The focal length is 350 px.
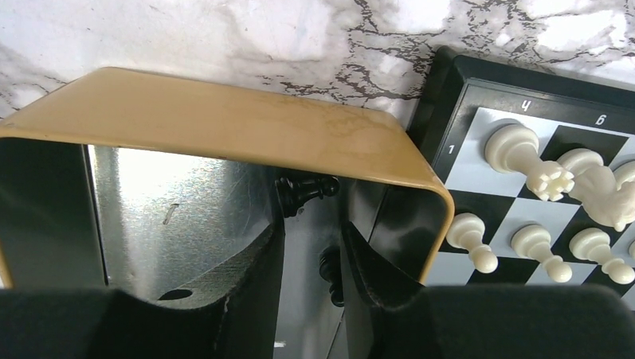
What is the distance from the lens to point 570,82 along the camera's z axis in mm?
111

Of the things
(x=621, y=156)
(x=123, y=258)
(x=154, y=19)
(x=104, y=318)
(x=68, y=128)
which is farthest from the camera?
(x=123, y=258)

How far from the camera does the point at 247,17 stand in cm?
10.9

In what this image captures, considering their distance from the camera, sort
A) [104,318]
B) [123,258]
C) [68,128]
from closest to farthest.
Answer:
[104,318], [68,128], [123,258]

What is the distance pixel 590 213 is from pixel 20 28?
189 mm

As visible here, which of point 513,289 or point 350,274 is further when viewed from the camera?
point 350,274

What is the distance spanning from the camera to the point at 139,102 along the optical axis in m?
0.09

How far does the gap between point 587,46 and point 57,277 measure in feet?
0.65

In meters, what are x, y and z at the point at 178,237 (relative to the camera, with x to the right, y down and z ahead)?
(-0.059, 0.025, 0.148)

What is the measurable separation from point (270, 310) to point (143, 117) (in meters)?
0.07

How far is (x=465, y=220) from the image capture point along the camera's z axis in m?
0.13

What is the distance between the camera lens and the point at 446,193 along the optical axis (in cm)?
8.9

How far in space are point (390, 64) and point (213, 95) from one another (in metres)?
0.06

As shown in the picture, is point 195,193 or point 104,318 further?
point 195,193

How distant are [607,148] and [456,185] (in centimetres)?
5.8

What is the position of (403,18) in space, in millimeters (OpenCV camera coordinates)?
(28, -53, 112)

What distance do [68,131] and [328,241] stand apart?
0.358 ft

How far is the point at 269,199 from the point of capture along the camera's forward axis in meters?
0.14

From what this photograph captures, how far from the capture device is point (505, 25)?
116mm

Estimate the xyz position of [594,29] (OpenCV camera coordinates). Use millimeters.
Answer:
(98, -53, 119)

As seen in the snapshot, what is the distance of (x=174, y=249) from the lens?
15.1 centimetres

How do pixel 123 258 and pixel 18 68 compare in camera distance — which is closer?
pixel 18 68

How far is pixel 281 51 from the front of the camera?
0.12m
